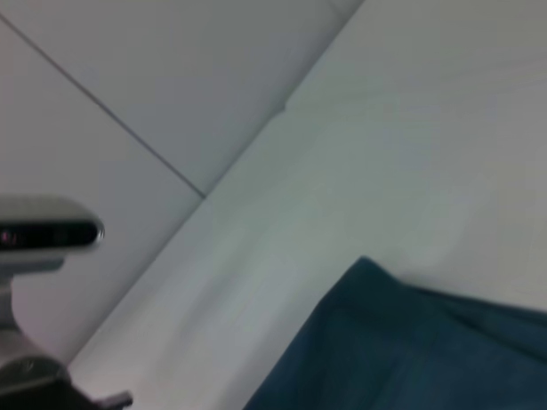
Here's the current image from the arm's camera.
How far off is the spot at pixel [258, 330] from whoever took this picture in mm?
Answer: 453 mm
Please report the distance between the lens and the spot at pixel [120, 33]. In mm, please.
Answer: 732 mm
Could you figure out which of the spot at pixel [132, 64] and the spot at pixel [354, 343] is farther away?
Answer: The spot at pixel [132, 64]
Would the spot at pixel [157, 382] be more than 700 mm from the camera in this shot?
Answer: No
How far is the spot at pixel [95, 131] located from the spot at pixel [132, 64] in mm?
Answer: 105 mm
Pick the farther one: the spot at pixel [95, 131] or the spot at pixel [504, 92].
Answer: The spot at pixel [95, 131]
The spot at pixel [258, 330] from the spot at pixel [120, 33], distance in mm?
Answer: 478 mm
